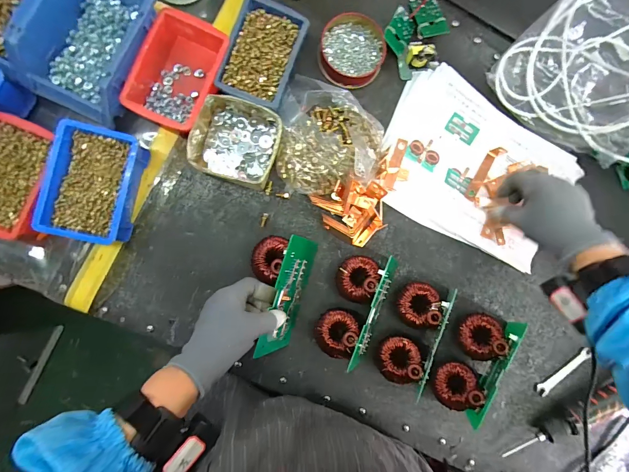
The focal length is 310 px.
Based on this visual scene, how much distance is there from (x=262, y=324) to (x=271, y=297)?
55 mm

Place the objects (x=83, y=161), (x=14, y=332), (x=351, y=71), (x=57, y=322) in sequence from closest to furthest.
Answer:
(x=83, y=161), (x=351, y=71), (x=14, y=332), (x=57, y=322)

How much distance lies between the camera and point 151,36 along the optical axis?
42.6 cm

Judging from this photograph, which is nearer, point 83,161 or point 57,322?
point 83,161

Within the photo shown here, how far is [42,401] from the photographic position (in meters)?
1.092

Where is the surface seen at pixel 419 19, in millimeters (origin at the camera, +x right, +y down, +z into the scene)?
(171, -351, 501)

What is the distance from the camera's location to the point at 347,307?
488mm

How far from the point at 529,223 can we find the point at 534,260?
16.7 cm

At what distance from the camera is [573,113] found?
0.507m

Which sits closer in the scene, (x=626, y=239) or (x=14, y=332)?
(x=626, y=239)

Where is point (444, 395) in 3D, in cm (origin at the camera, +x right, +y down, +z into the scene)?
(19.7, 24.0, 47.1)

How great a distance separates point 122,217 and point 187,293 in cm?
13.7

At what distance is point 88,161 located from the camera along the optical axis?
42.7 centimetres

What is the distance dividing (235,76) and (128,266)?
1.030 ft

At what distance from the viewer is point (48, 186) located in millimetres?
412

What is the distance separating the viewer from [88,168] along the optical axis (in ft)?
1.402

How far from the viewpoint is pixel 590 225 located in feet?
1.222

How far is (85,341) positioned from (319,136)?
1.139 meters

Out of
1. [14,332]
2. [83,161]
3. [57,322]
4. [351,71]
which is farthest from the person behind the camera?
[57,322]

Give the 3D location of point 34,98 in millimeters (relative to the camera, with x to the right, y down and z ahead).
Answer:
(-398, -196, 459)

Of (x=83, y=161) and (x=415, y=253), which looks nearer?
(x=83, y=161)

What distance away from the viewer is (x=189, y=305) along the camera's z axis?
0.472 metres

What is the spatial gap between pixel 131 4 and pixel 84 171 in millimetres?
248
